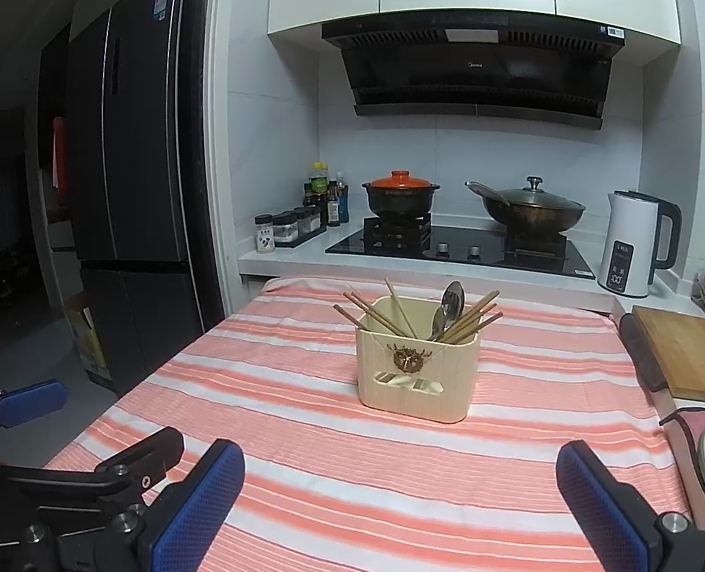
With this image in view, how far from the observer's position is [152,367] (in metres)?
1.406

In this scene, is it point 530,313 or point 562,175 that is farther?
point 562,175

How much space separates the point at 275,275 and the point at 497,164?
2.901 feet

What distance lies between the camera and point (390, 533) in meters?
0.324

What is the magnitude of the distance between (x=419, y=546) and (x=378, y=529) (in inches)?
1.83

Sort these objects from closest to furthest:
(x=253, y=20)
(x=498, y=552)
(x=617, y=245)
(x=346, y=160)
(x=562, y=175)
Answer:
(x=498, y=552)
(x=617, y=245)
(x=253, y=20)
(x=562, y=175)
(x=346, y=160)

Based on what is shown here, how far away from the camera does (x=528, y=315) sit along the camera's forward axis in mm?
771

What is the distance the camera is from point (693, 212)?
0.664 m

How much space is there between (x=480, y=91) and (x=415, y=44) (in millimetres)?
271

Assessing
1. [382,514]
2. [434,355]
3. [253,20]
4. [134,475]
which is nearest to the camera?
[134,475]

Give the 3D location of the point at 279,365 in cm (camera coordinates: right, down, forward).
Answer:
(-12.9, 13.6, 64.6)

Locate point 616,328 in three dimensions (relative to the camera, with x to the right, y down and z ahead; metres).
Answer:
(0.586, 0.081, 0.695)

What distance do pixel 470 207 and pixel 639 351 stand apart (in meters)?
0.952

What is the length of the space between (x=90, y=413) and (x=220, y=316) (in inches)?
50.24

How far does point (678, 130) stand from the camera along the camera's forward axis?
0.713 m

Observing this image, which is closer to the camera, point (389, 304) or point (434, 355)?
point (434, 355)

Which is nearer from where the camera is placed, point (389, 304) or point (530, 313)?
point (389, 304)

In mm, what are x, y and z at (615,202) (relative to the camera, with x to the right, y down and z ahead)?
(602, -216, 718)

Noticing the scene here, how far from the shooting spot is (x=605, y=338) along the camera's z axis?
647mm

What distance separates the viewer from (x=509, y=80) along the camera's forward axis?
3.389ft

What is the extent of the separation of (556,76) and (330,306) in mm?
1003

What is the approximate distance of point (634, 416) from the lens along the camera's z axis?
16.62 inches

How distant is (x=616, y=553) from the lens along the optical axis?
5.8 centimetres
